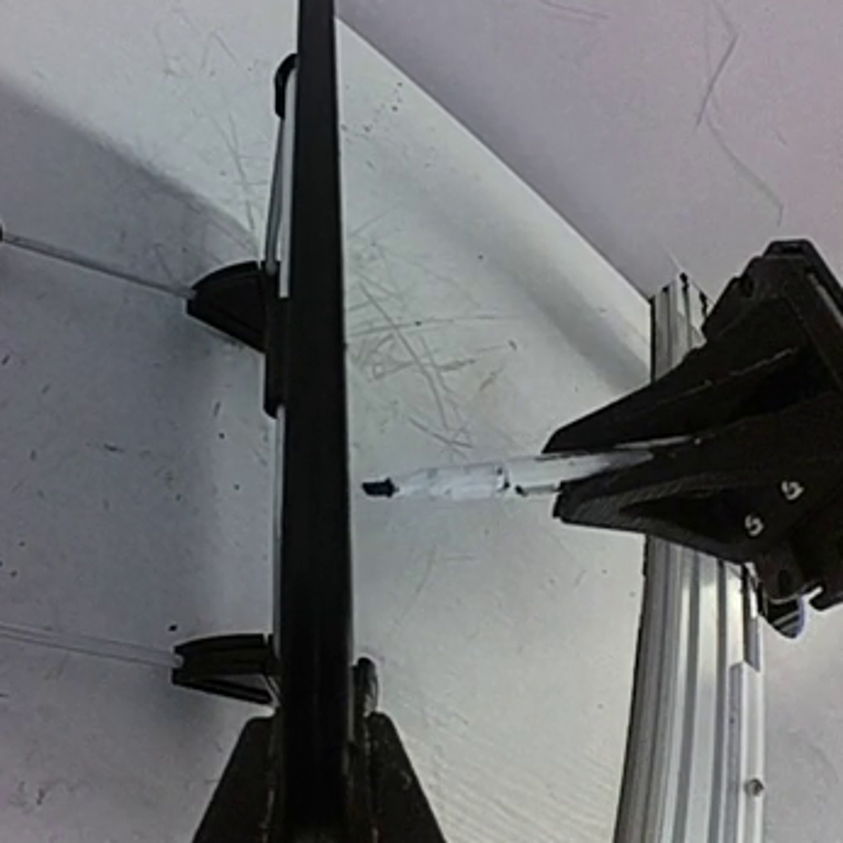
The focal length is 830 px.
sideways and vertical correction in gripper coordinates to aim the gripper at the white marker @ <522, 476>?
4.7 cm to the right, 3.0 cm down
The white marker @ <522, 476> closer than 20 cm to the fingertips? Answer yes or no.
Yes
